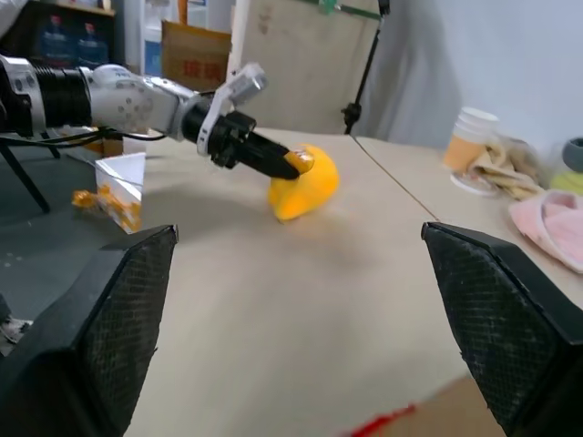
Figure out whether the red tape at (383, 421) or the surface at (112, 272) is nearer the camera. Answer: the surface at (112, 272)
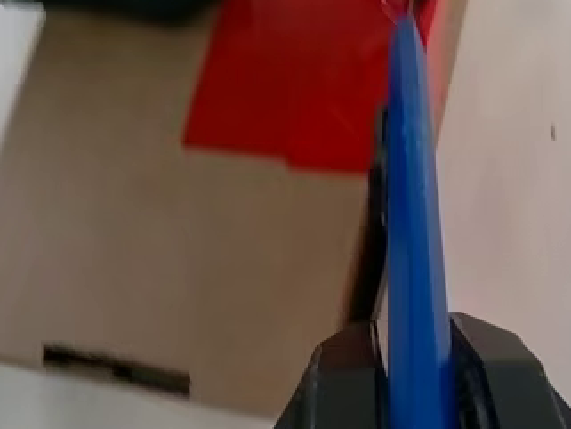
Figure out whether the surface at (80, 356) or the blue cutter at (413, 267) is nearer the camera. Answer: the blue cutter at (413, 267)
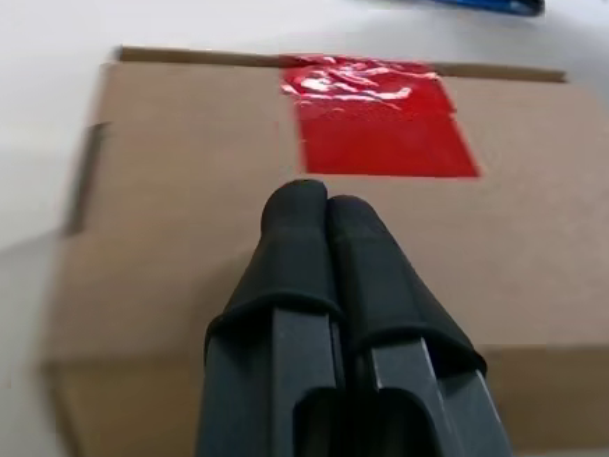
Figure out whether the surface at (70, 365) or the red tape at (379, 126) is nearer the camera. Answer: the surface at (70, 365)
